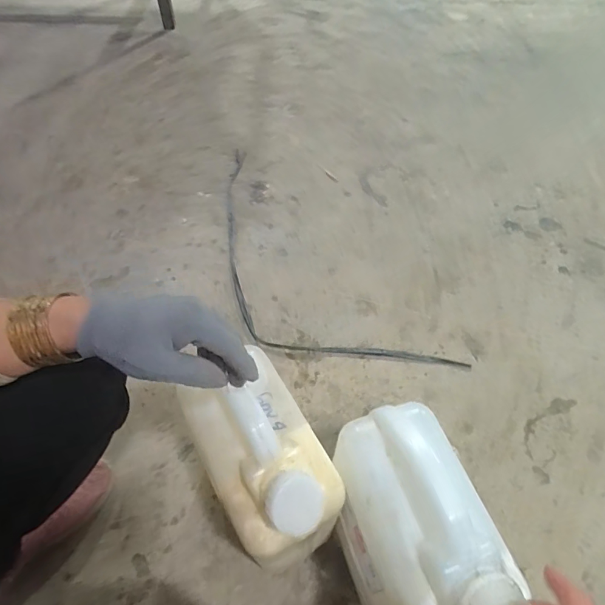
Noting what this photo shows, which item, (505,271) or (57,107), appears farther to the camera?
(57,107)

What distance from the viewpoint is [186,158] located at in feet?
3.689

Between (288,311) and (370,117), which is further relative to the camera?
(370,117)

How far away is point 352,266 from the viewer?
0.862 m

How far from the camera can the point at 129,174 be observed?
1.075m

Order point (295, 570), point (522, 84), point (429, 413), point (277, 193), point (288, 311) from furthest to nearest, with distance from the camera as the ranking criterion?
point (522, 84), point (277, 193), point (288, 311), point (295, 570), point (429, 413)

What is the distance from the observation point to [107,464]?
616 mm

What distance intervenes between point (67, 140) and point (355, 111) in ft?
2.758

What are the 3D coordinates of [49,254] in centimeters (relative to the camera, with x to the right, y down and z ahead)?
(-52.6, -9.9, 86.5)

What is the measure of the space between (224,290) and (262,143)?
0.527 m

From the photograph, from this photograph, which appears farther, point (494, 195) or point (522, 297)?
point (494, 195)

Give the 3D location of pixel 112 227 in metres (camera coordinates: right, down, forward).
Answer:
(-0.425, -0.168, 0.932)

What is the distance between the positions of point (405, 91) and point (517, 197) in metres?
0.571

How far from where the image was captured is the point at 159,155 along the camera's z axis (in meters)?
1.133

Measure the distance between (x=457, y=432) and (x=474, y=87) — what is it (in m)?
1.228

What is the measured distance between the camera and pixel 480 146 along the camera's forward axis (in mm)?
1184

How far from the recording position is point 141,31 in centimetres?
163.1

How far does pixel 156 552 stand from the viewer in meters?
0.570

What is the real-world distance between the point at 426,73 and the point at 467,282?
98.4 centimetres

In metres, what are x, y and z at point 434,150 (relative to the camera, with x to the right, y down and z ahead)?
(0.372, -0.430, 1.176)

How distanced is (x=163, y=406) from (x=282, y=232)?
46.3 cm

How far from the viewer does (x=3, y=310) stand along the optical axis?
11.82 inches

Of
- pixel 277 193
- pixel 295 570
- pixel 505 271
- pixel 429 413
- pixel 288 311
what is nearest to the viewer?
pixel 429 413
